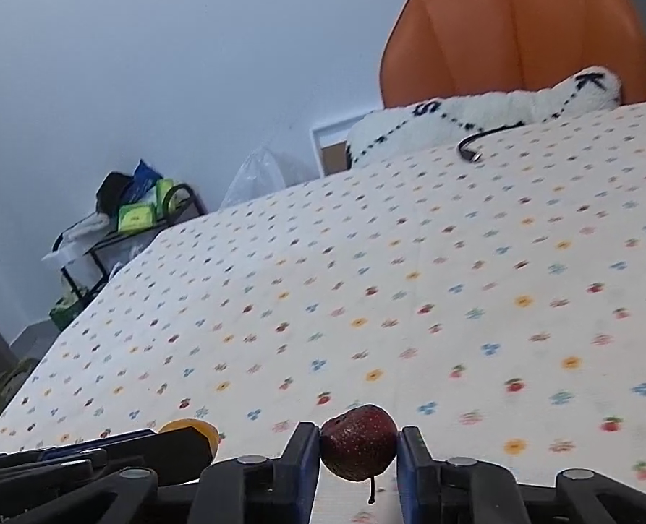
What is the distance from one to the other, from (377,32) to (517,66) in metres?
0.829

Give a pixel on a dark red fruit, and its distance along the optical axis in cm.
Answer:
(359,441), 13.1 cm

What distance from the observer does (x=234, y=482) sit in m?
0.084

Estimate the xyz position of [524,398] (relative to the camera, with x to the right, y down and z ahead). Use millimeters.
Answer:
(79, 53, 198)

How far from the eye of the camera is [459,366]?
22.8 cm

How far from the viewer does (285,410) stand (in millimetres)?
249

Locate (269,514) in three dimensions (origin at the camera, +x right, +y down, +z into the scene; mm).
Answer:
(-10, 46, 91)

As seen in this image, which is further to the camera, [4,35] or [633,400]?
[4,35]

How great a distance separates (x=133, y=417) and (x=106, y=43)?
71.86 inches

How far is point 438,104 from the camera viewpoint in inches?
33.02

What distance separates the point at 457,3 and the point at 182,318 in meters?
0.764

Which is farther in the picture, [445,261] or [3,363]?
[3,363]

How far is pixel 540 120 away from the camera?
0.739 meters

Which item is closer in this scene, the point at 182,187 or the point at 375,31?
the point at 375,31

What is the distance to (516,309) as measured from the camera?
0.808 ft

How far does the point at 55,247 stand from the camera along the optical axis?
201.3 cm

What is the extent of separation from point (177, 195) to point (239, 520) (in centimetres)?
189.9

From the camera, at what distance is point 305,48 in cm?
163.1
